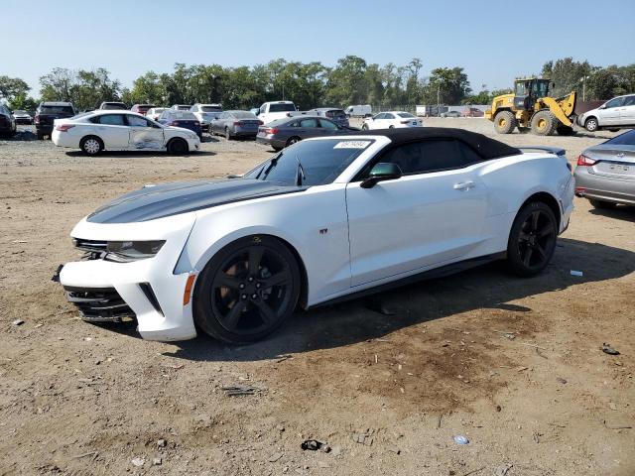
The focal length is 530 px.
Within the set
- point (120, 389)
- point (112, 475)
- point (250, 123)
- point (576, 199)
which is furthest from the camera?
point (250, 123)

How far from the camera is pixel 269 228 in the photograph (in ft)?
11.9

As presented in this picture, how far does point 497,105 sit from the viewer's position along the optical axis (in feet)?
95.0

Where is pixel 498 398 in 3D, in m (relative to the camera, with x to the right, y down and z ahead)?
(1.06, 0.94, 3.09)

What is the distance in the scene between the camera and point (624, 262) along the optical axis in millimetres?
5883

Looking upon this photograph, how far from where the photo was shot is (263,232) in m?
3.60

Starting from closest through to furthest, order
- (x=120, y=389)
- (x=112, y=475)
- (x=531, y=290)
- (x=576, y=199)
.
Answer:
(x=112, y=475)
(x=120, y=389)
(x=531, y=290)
(x=576, y=199)

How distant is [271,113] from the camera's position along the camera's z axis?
1175 inches

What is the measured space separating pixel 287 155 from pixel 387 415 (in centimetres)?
279

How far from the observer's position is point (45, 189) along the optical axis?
34.9 feet

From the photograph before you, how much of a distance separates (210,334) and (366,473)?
154 centimetres

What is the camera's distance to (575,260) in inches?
234

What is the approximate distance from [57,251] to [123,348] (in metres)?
2.93

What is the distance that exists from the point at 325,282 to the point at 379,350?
2.09ft

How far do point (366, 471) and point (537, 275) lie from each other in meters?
3.57

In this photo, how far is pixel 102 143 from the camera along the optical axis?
56.3 ft

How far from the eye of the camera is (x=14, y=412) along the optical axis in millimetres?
2912

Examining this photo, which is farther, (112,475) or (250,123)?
(250,123)

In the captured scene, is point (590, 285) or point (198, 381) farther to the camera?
point (590, 285)

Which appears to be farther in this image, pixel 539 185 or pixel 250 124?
pixel 250 124

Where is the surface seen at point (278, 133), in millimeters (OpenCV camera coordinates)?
(-1463, -3909, 19719)

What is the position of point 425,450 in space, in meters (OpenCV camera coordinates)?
(0.53, 1.05, 2.62)

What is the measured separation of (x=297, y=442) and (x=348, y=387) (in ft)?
1.97
